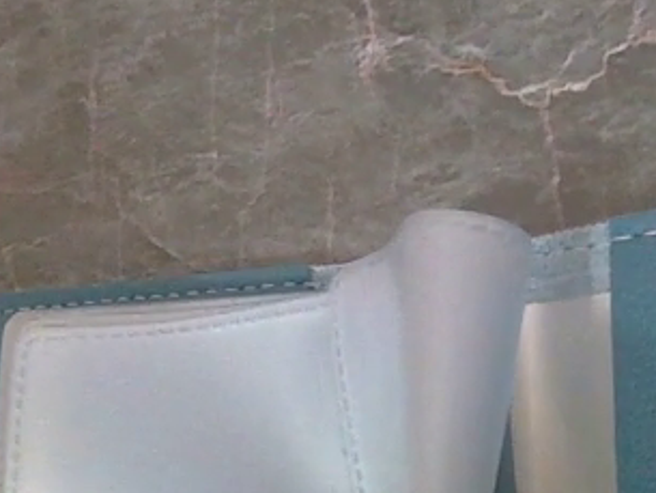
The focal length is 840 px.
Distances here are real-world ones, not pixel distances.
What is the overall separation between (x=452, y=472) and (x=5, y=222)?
0.10 metres

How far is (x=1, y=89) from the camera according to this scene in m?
0.16

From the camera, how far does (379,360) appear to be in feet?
0.33

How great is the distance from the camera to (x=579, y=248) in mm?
100

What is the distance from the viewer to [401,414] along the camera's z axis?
9.6 cm

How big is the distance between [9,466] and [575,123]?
9.1 cm

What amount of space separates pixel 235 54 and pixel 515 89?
0.150ft

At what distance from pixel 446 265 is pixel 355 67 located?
38 millimetres

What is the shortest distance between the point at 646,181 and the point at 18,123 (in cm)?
10.7

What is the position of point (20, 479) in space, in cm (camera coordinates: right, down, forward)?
(-4.3, 3.3, 12.1)

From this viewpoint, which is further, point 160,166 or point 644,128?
point 160,166

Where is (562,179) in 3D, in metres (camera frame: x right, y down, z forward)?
(0.030, -0.008, 0.104)

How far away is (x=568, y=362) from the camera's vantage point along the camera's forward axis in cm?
9.5

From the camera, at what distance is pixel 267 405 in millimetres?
105

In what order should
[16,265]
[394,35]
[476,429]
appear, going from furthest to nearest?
[16,265] > [394,35] > [476,429]

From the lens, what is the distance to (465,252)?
0.10m

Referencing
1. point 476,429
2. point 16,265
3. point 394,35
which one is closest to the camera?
point 476,429

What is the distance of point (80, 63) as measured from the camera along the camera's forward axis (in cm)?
15.0

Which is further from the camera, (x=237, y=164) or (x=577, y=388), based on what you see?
(x=237, y=164)

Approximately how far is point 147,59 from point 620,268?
0.08 m

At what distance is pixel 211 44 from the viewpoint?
137 mm

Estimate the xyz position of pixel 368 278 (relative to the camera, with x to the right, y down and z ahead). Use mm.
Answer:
(5, 4, 104)

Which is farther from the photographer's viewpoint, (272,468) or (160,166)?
(160,166)
